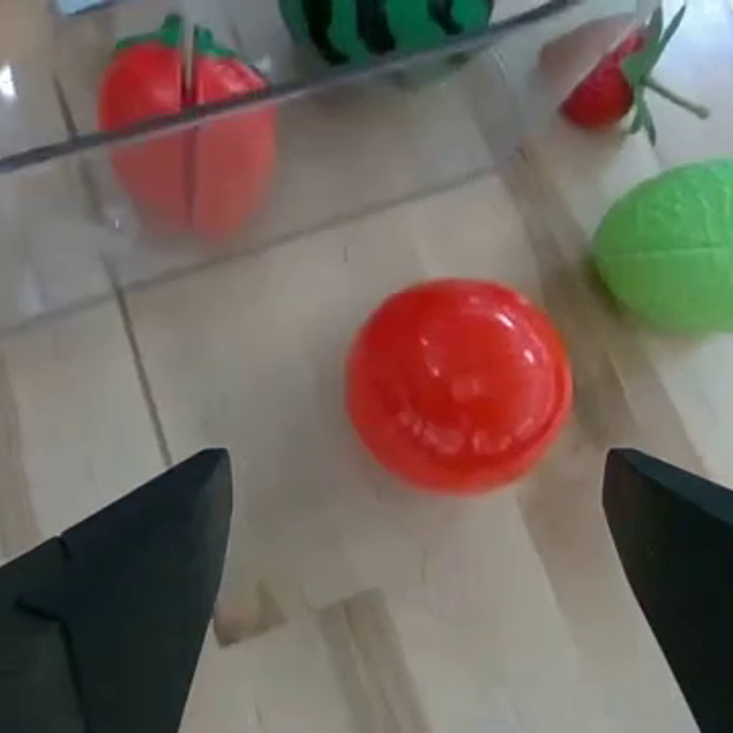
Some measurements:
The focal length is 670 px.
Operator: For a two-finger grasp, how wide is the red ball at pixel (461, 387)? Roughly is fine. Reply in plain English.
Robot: The red ball at pixel (461, 387) is roughly 5 cm across.
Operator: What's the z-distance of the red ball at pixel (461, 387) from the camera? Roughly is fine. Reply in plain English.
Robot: The red ball at pixel (461, 387) sits 15 cm from the camera.
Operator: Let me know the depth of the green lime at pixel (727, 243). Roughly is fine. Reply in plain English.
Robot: Looking through the camera, the green lime at pixel (727, 243) is about 17 cm away.
